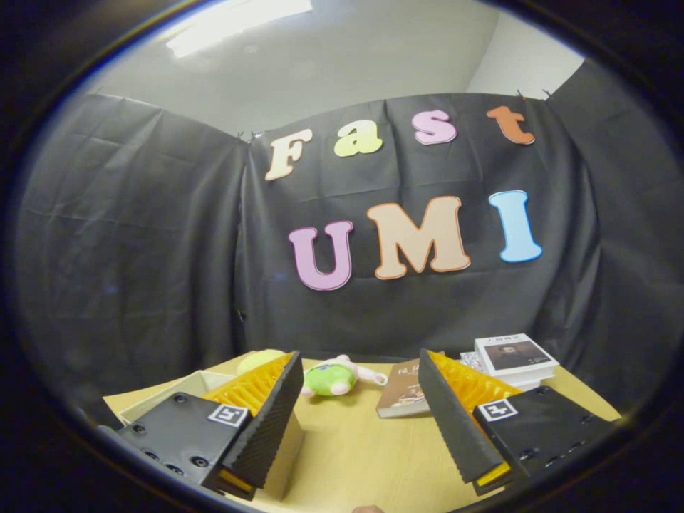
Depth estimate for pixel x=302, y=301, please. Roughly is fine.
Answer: 105 cm
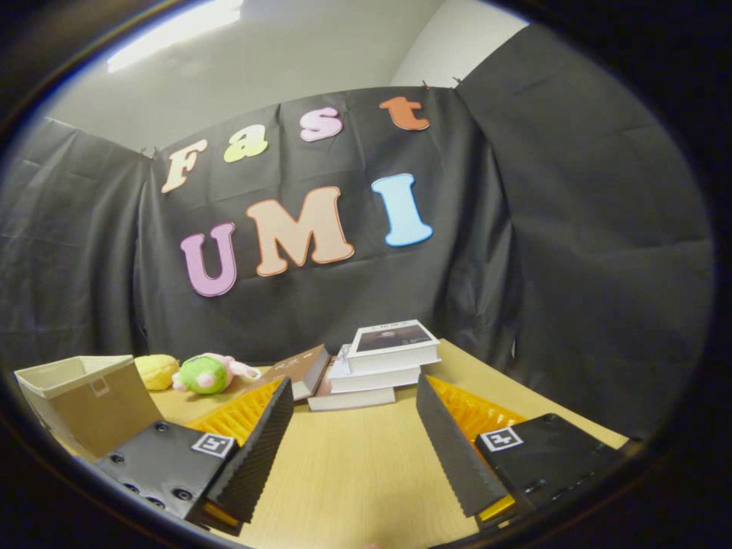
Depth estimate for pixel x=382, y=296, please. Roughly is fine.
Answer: 89 cm
